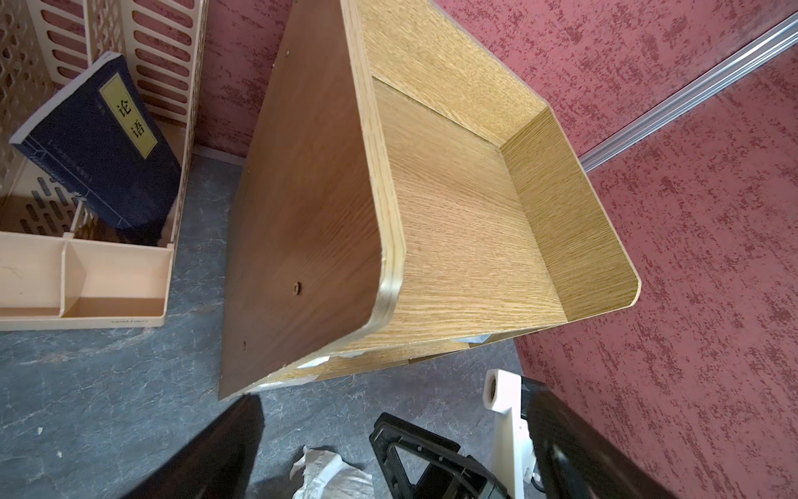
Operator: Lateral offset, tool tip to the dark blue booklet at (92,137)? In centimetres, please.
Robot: left: 30.7 centimetres
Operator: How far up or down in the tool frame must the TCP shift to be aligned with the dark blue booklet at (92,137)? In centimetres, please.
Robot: up: 5.3 centimetres
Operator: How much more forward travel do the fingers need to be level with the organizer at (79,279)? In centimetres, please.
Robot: 20.0 centimetres
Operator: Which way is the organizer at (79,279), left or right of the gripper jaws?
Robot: left
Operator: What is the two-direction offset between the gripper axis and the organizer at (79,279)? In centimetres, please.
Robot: left: 35.2 centimetres, down: 8.2 centimetres
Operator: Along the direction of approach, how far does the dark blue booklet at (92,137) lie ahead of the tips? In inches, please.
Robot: 9.3 inches
